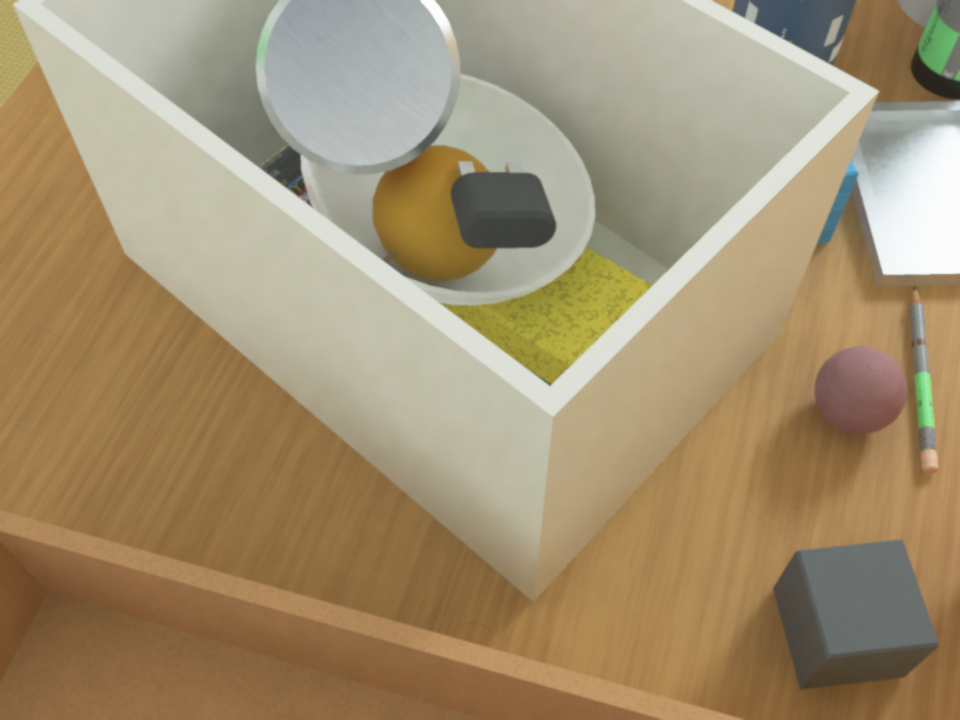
camera range to the ball seen at (860,390) ... 20 inches.
the pen seen at (923,386) depth estimate ... 21 inches.
distant one of the block seen at (853,614), the surface at (396,489) ... The surface at (396,489).
the surface at (501,565) distance from lens ... 19 inches.
